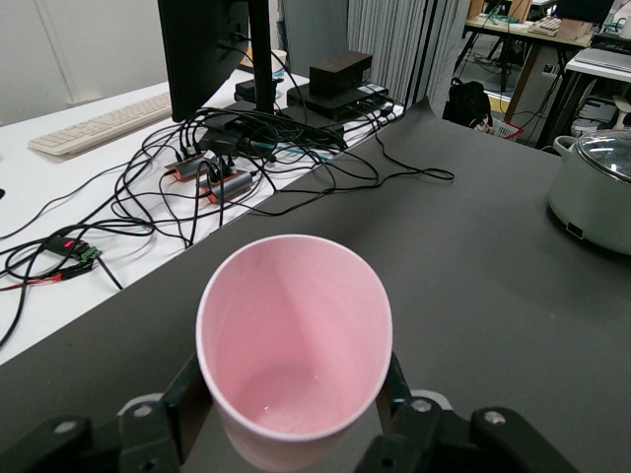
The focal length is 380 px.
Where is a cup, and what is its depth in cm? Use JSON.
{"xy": [293, 345], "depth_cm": 19.2}
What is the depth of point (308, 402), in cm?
18.6
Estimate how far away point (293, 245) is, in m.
0.156
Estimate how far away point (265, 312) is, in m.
0.173
